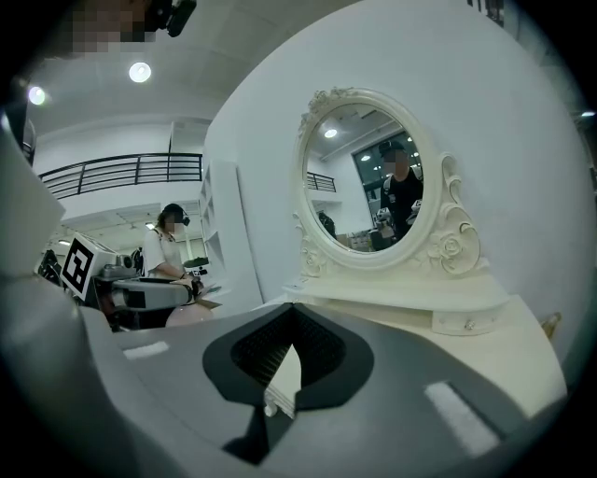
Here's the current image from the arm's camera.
- How much farther from the viewer is the spot at (240, 251) than the spot at (354, 201), in cm?
- I'd say 65.1 centimeters.
- What's the depth of the spot at (357, 196) in this frame, in cm?
- Depth: 46.7 centimeters.
- Estimate how far from the lens the spot at (413, 302) is. Report lengths in cm.
- Approximately 25.6 centimeters.
- Give me the range from the camera to the spot at (234, 145). Report lengths in cm.
- Roughly 122.6 centimeters.
- Say whether the spot at (187, 192) is located less than 100 centimeters from the camera that shot this. Reply YES or NO.
- NO
